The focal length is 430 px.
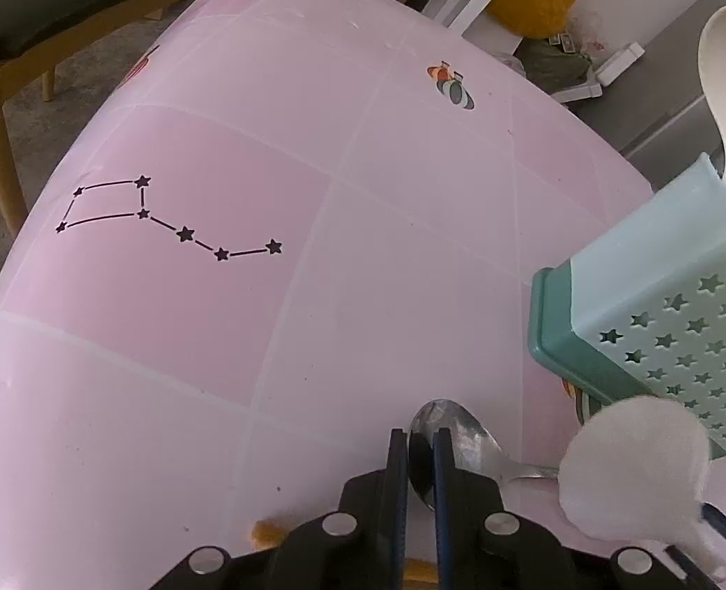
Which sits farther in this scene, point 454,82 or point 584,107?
point 584,107

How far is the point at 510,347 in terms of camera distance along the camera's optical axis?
17.1cm

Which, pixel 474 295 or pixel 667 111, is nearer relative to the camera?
pixel 474 295

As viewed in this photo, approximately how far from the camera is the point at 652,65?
1427 millimetres

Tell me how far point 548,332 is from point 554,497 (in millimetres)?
70

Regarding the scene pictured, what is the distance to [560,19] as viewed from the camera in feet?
4.188

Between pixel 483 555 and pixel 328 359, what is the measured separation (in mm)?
78

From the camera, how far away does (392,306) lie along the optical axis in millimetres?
154

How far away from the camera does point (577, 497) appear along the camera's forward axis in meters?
0.128

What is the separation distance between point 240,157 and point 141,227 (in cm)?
5.0

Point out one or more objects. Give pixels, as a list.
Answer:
- metal spoon (460, 438)

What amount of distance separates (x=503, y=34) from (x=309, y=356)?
1648mm

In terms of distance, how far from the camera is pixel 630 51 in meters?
1.453

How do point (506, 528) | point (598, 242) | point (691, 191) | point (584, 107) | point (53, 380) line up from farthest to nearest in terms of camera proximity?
1. point (584, 107)
2. point (598, 242)
3. point (691, 191)
4. point (53, 380)
5. point (506, 528)

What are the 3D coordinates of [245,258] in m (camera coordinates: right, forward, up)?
(-0.038, 0.137, 0.012)

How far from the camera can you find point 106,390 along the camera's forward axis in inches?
3.87

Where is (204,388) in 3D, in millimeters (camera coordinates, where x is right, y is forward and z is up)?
(-44, 111, -25)

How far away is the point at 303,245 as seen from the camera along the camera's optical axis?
14.9 centimetres
